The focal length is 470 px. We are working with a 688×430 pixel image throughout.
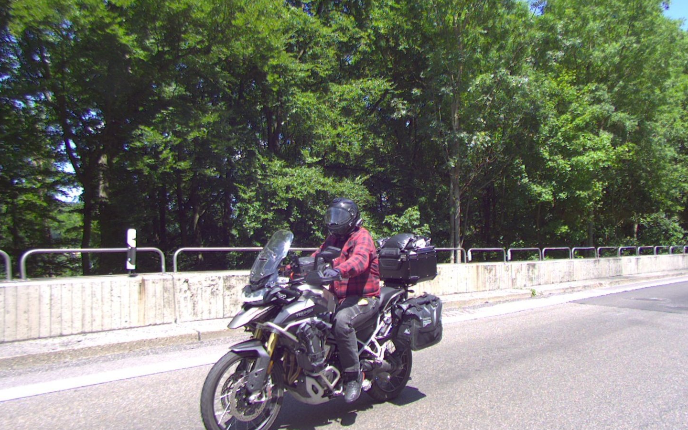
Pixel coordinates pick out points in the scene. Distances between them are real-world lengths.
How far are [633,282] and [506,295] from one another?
7827 mm

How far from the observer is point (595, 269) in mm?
17295

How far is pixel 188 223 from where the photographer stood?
2325cm

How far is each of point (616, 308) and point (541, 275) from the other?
4405 mm

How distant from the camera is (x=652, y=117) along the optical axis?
28.1 meters

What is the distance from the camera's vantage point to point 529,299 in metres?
11.8

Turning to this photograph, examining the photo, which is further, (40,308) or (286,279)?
(40,308)

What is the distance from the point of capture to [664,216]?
117ft

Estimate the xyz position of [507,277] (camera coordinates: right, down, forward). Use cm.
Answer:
(454, 169, 1353)

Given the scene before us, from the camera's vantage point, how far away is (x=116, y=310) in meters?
6.39

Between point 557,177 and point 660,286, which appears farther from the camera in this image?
point 557,177

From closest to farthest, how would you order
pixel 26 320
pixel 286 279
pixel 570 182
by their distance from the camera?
pixel 286 279, pixel 26 320, pixel 570 182

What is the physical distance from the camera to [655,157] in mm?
30940

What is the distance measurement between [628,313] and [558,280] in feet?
18.5

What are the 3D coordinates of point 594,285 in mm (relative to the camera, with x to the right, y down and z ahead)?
(7923, 2182, 15539)

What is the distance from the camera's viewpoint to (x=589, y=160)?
21.3 metres

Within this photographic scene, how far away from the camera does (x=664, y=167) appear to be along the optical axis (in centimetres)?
2870

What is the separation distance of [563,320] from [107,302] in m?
7.78

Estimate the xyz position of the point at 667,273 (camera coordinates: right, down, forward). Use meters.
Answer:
(13.08, 2.32, 20.11)

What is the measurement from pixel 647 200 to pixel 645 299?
96.9ft

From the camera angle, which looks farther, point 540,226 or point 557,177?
point 540,226

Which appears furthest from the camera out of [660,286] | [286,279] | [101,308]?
[660,286]

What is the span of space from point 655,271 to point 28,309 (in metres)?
22.6
